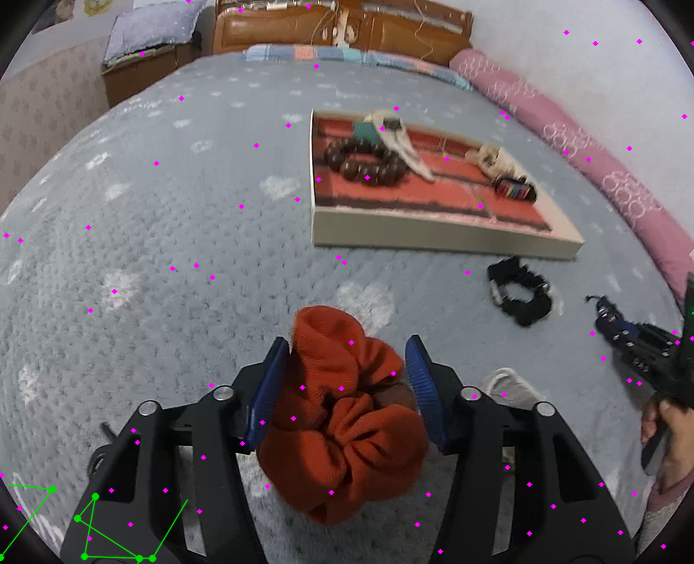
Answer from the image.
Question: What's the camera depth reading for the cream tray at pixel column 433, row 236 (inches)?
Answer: 8.2

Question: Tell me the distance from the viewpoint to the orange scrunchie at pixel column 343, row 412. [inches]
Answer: 4.0

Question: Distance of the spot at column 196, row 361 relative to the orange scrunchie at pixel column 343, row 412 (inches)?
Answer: 3.7

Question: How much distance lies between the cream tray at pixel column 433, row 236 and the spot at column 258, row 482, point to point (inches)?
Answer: 8.2

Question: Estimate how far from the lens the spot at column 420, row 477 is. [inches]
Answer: 4.4

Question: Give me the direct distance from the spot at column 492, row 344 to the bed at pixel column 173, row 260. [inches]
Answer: 9.7

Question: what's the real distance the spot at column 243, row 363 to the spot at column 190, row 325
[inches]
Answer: 1.7

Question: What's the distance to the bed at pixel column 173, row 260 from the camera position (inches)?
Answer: 6.8

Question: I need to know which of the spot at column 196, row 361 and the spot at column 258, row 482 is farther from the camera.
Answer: spot at column 196, row 361

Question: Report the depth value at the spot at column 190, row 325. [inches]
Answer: 5.8

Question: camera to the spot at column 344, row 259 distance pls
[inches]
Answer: 7.9

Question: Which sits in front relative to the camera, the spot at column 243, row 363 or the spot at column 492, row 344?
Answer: spot at column 243, row 363

